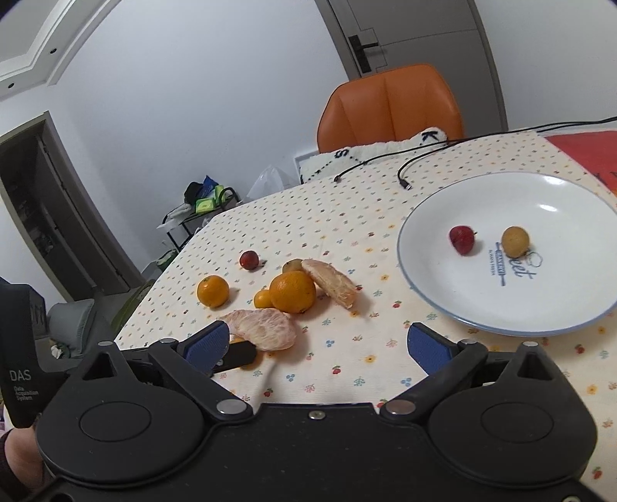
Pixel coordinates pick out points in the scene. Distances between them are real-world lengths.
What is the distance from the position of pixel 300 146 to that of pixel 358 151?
1.04 metres

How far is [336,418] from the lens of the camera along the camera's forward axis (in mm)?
55

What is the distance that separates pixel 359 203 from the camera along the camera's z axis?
41.0cm

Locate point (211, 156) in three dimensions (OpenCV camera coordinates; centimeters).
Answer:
(-75.5, -70.2, 187.5)

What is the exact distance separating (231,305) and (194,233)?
1.88m

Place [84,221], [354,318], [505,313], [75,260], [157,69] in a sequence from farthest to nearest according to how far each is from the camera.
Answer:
[75,260], [84,221], [157,69], [354,318], [505,313]

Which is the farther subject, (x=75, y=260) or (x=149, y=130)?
(x=75, y=260)

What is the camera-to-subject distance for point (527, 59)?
0.81 metres

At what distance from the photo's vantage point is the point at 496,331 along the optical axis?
0.14 metres

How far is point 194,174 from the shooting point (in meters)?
1.97

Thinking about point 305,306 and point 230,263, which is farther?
point 230,263

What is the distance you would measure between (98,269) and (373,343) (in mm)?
3350

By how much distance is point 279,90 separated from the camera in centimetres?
155.1

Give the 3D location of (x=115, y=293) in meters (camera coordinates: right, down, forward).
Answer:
(-2.303, 0.432, 2.676)

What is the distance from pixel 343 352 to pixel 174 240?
222.8 cm

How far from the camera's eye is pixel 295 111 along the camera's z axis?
5.303ft

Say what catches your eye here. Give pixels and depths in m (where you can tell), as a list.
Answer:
- white plate (570,216)
- yellowish fruit (515,241): 0.199 m
- red fruit (461,239): 0.231 m

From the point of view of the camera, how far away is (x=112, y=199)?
7.322 feet
